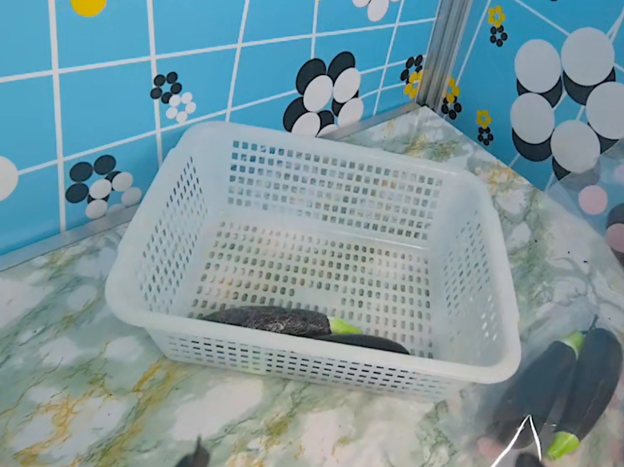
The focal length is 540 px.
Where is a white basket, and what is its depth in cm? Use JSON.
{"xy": [273, 217], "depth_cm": 66.1}
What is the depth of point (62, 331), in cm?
51.1
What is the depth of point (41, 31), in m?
0.496
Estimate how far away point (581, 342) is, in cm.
57.9
